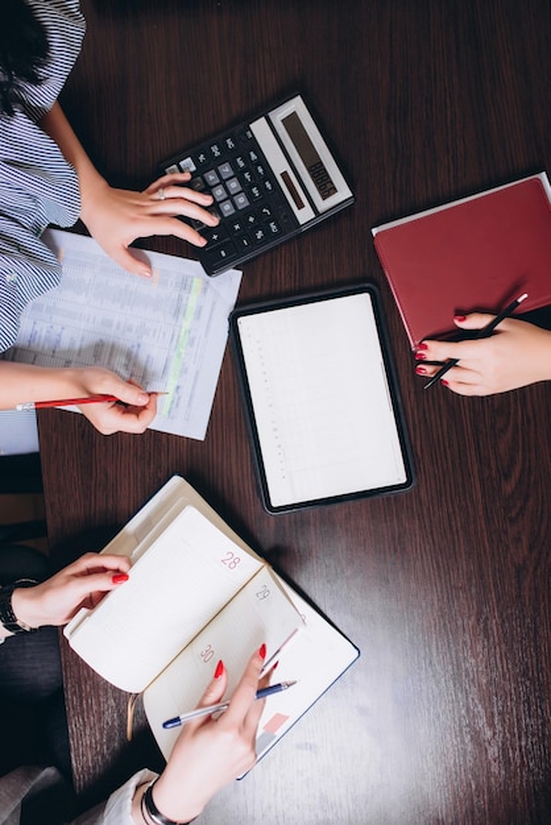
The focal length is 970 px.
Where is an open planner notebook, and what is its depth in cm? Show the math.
Pixel: (202, 618)
Opposite edges: (104, 550), (326, 689)
Apparent size = √((326 - 104)² + (689 - 550)²) = 262 px
Actual size ≈ 28.2 cm
Distance from the camera = focal length × actual size / apparent size = 970 × 28.2 / 262 = 104.4 cm
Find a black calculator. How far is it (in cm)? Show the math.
Pixel: (262, 183)
Opposite edges: (197, 251), (320, 133)
Apparent size = √((320 - 197)² + (251 - 133)²) = 170 px
Actual size ≈ 19.4 cm
Distance from the camera = focal length × actual size / apparent size = 970 × 19.4 / 170 = 110.7 cm
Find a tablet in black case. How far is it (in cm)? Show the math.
Pixel: (320, 398)
Opposite edges: (299, 298), (342, 498)
Apparent size = √((342 - 299)² + (498 - 298)²) = 205 px
Actual size ≈ 22.9 cm
Distance from the camera = focal length × actual size / apparent size = 970 × 22.9 / 205 = 108.4 cm
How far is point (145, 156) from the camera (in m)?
1.12
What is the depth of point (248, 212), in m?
1.10
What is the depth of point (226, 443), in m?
1.09
